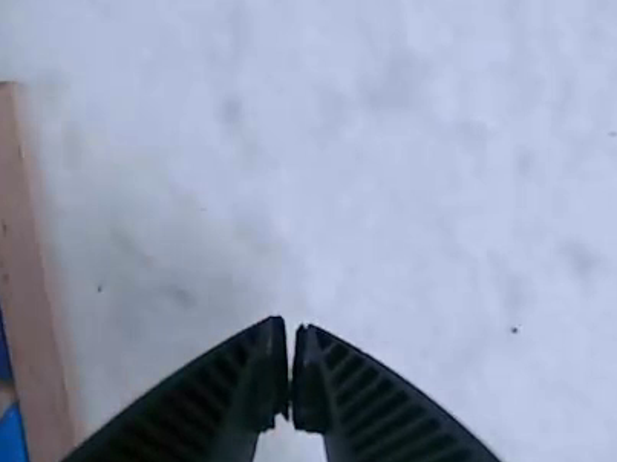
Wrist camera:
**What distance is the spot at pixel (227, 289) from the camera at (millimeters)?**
about 148 mm

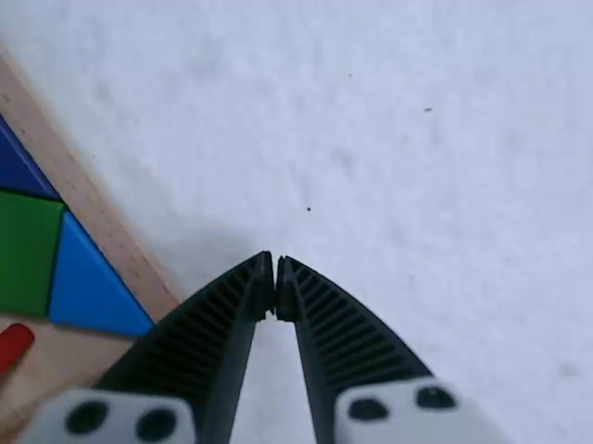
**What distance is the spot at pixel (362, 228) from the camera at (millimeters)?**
about 145 mm

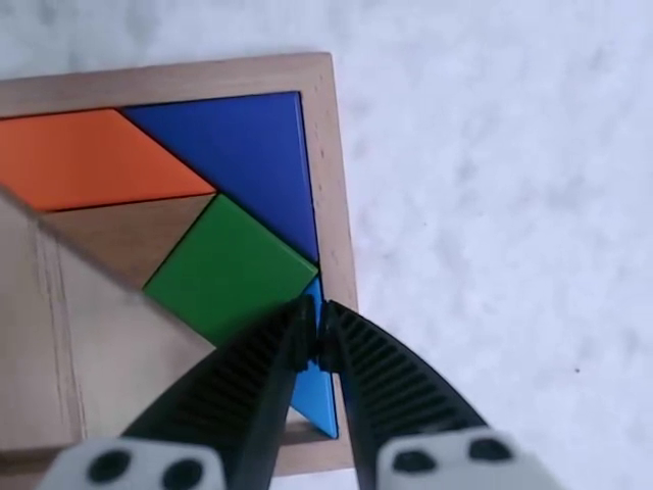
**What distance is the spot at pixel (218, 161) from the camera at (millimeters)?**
about 131 mm

